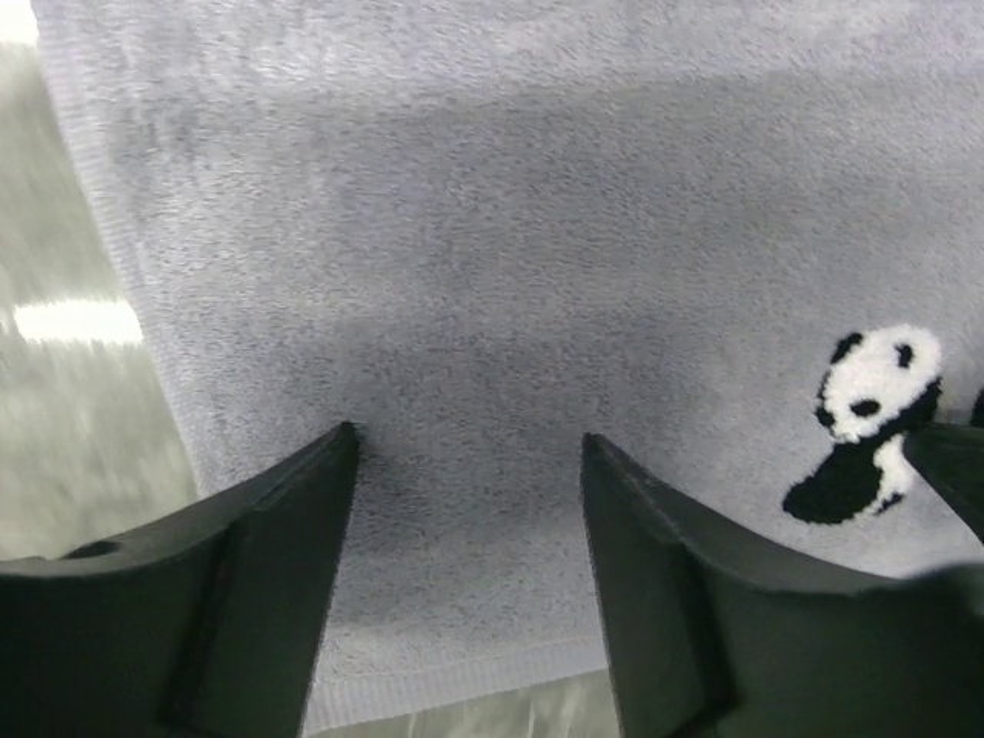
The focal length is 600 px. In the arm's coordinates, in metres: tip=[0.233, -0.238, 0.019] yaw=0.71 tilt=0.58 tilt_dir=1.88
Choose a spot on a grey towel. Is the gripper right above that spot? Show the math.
Grey towel: at (486, 231)
Spot straight below the gripper: (458, 428)
Offset right in the image ~ 0.005 m
Offset up in the image ~ 0.051 m
Image right, in the arm's axes = (cos(yaw), sin(yaw)) = (cos(0.71), sin(0.71)) = (0.758, 0.652)
Image up, in the arm's axes = (-sin(yaw), cos(yaw)) = (-0.652, 0.758)
Move = offset right * image right + offset up * image up = 0.005 * (0.758, 0.652) + 0.051 * (-0.652, 0.758) = (-0.029, 0.042) m
Target = tip + move = (0.233, -0.238) + (-0.029, 0.042) = (0.204, -0.196) m
Length of the move = sqrt((-0.029)**2 + 0.042**2) = 0.051 m
Lined up (within 0.02 m)? 0.051 >= 0.02, so no
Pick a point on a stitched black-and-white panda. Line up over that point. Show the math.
Stitched black-and-white panda: at (880, 391)
Spot straight below the gripper: (458, 428)
Offset right in the image ~ 0.128 m
Offset up in the image ~ 0.001 m
Image right, in the arm's axes = (cos(yaw), sin(yaw)) = (cos(0.71), sin(0.71)) = (0.758, 0.652)
Image up, in the arm's axes = (-sin(yaw), cos(yaw)) = (-0.652, 0.758)
Move = offset right * image right + offset up * image up = 0.128 * (0.758, 0.652) + 0.001 * (-0.652, 0.758) = (0.096, 0.084) m
Target = tip + move = (0.233, -0.238) + (0.096, 0.084) = (0.329, -0.154) m
Length of the move = sqrt(0.096**2 + 0.084**2) = 0.128 m
Lined up before moving (within 0.02 m)? 0.128 >= 0.02, so no
